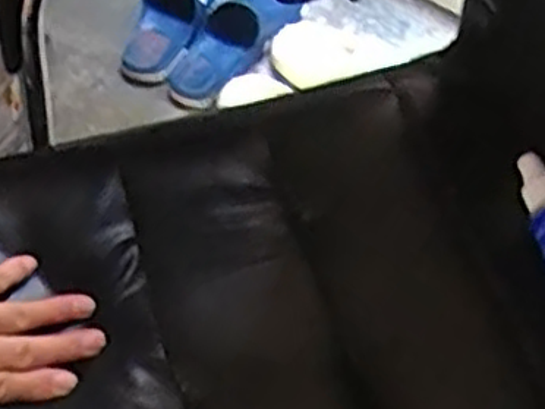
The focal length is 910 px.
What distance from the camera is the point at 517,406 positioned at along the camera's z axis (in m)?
0.52

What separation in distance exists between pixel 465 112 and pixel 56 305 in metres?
0.30

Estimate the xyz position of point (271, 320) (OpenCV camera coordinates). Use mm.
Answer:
(0, 72, 565)

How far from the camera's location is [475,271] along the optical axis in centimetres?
57.3

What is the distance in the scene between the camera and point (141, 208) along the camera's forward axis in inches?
23.78

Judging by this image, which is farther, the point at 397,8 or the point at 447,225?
the point at 397,8

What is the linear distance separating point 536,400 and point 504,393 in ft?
0.06

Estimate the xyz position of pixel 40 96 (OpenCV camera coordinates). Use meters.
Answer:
(-0.160, -0.075, 0.631)

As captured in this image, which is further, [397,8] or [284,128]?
[397,8]

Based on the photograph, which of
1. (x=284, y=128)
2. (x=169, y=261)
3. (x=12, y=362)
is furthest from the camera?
(x=284, y=128)

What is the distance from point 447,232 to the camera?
1.928 feet

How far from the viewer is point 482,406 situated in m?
0.53

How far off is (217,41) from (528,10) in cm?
80.1

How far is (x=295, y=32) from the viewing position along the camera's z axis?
1.32 meters

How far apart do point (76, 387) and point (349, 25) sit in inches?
36.38

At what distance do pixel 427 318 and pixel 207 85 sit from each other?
0.81 metres

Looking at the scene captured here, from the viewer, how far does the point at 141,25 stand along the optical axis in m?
1.39

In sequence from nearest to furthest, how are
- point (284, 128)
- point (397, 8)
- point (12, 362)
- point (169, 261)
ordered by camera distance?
1. point (12, 362)
2. point (169, 261)
3. point (284, 128)
4. point (397, 8)

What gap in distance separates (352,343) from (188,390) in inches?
4.05

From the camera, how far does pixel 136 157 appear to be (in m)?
0.63

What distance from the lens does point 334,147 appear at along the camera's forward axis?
633mm

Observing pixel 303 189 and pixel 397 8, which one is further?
pixel 397 8

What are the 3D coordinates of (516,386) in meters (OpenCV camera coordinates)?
(0.143, 0.106, 0.531)
